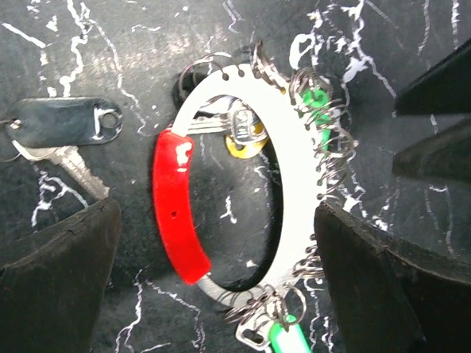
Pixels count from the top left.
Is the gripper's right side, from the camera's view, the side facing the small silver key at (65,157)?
no
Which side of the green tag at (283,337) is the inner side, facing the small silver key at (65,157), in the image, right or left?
left
